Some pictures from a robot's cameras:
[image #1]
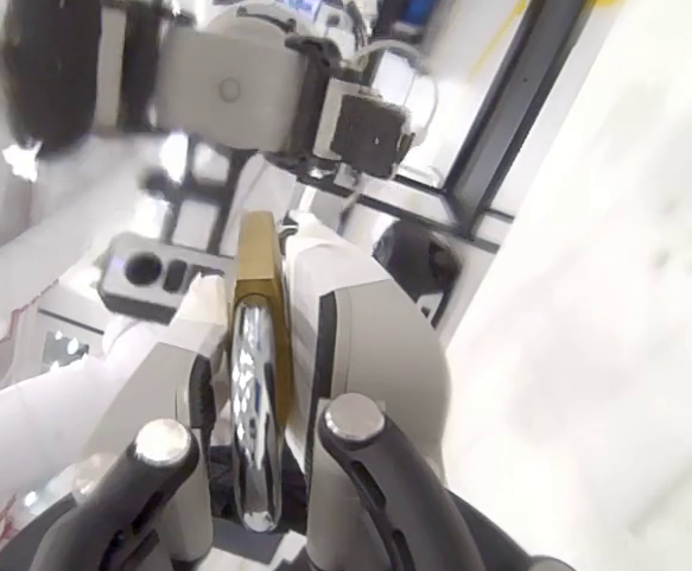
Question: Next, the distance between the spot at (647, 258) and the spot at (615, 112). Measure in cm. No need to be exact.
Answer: 15

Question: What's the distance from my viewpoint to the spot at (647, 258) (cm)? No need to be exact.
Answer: 36

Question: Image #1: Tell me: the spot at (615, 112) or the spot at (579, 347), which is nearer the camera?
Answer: spot at (579, 347)

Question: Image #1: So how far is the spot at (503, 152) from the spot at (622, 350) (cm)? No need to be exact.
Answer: 104

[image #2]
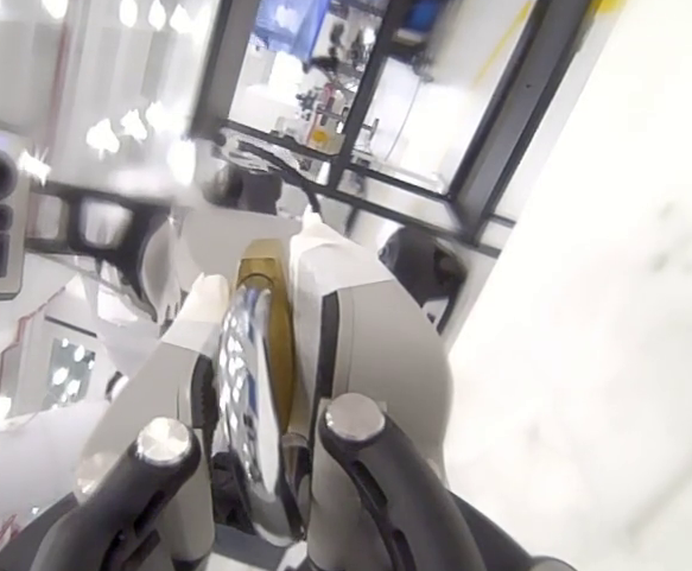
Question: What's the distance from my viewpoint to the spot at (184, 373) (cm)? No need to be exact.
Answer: 9

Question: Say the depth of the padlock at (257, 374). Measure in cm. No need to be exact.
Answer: 10

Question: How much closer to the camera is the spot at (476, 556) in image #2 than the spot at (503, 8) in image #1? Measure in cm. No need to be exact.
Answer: 372

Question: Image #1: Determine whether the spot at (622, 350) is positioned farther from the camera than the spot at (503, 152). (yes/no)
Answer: no

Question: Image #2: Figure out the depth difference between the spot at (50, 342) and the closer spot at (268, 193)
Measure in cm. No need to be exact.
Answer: 545

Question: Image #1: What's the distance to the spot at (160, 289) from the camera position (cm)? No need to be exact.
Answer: 26

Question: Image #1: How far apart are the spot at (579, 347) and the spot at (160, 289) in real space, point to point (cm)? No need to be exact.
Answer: 28

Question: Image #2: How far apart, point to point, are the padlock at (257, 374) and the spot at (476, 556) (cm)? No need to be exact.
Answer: 5

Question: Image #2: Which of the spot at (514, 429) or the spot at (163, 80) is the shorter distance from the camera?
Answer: spot at (514, 429)

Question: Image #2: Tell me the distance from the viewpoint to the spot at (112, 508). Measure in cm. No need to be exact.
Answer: 7

